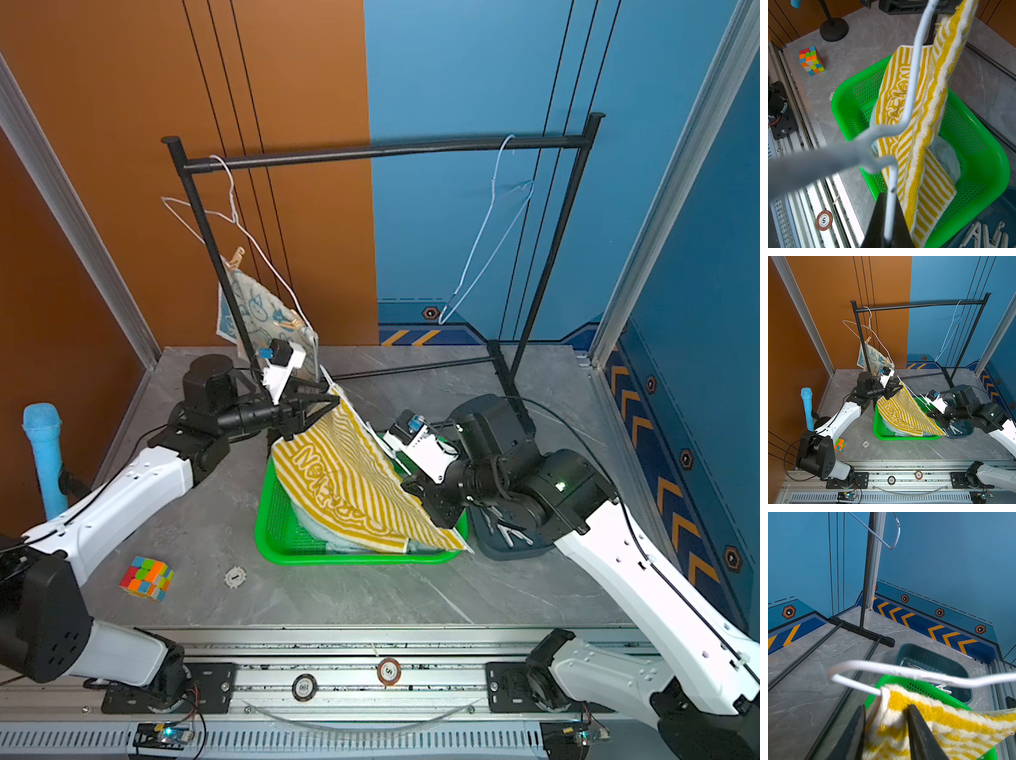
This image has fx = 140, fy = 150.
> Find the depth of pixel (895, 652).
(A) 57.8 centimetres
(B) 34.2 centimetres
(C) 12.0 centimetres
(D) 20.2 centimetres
(A) 57.8 centimetres
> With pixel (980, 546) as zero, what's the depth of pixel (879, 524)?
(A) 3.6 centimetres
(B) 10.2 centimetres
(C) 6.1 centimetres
(B) 10.2 centimetres
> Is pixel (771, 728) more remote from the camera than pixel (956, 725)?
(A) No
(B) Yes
(B) Yes
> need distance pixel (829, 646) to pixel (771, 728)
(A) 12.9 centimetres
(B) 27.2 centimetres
(B) 27.2 centimetres
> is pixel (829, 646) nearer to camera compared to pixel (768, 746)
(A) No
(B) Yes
(A) No
